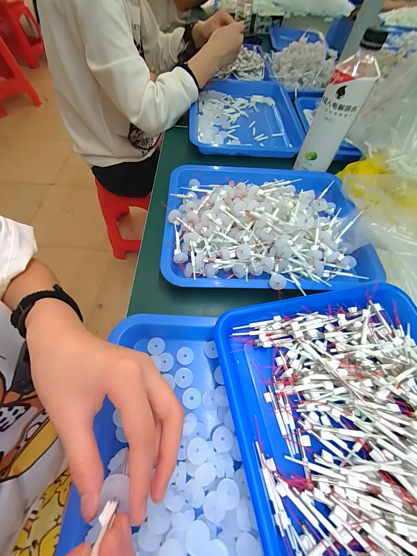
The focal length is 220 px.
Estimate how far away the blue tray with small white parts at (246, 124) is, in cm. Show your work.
Endpoints: (188, 126), (302, 126)
Physical size ≈ 29.4 cm
Apparent size = 302 - 188 = 114 px
Distance from the camera = focal length · physical size / apparent size = 220 · 29.4 / 114 = 56.7 cm
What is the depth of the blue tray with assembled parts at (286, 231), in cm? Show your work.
Endpoints: (160, 261), (384, 269)
Physical size ≈ 36.3 cm
Apparent size = √((384 - 160)² + (269 - 261)²) = 224 px
Distance from the camera = focal length · physical size / apparent size = 220 · 36.3 / 224 = 35.7 cm
